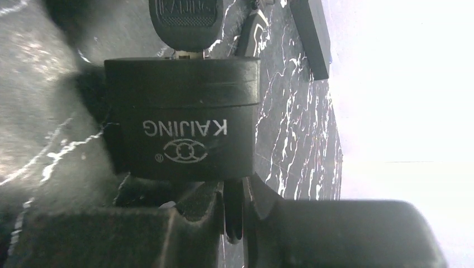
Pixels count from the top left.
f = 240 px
Query: To grasp the black padlock, what opening width is needed?
Result: 5.1 centimeters.
